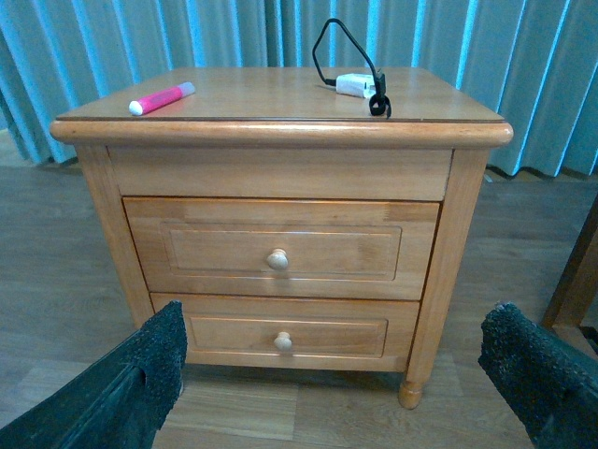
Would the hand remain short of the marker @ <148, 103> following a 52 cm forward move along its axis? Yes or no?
No.

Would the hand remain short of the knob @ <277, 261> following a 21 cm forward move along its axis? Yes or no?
Yes.

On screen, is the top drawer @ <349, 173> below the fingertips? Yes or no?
No.

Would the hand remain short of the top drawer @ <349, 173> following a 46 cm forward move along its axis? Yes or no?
No.

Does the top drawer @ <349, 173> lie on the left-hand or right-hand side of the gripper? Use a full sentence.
In this image, the top drawer @ <349, 173> sits on the gripper's right.

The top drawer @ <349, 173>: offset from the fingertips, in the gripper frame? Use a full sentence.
Using the gripper's own axes, the move from the fingertips to the top drawer @ <349, 173> is 4.5 cm to the right, 7.9 cm down and 30.0 cm forward.

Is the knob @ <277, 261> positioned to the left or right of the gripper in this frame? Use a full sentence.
Measured against the claw, the knob @ <277, 261> lies left.

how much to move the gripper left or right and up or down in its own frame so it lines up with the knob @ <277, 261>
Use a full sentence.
Aligning the claw with the knob @ <277, 261> in the end effector's frame takes 3.6 cm to the left and 18.5 cm down.

